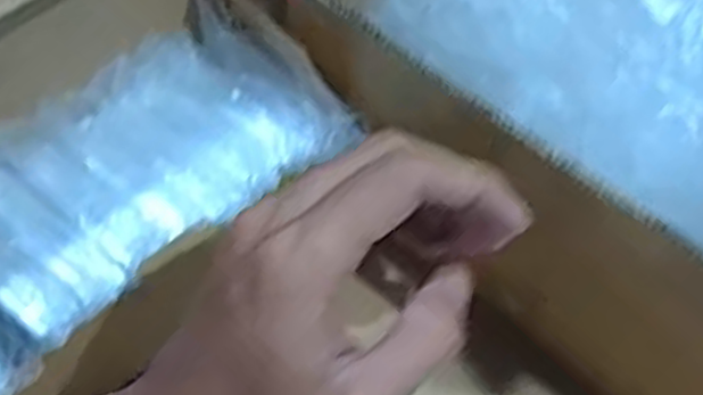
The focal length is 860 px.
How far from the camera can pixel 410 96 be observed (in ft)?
1.212

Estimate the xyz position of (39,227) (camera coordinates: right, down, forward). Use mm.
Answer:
(-137, 13, 375)

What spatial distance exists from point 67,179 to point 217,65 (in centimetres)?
8.7

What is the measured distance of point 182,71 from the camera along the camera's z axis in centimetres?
41.2

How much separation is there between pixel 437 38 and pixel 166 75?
13.3 cm

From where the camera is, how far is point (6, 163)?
1.243 ft

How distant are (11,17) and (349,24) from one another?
0.455ft

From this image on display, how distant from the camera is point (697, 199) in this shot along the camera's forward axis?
0.364 meters

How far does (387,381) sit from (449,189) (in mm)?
62

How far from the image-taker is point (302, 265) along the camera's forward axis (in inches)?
9.94

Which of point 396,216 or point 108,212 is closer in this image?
point 396,216

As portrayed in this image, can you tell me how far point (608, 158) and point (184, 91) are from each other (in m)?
0.195

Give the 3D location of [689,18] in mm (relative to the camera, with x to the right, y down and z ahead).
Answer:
(143, -76, 370)

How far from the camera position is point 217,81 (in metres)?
0.407

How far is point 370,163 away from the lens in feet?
0.877

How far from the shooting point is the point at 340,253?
0.258 m

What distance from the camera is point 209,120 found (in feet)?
1.312

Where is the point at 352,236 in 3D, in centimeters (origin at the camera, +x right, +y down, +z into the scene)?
(0.0, 1.2, 25.9)

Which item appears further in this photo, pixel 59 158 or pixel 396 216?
pixel 59 158

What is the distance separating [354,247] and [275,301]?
0.096 feet
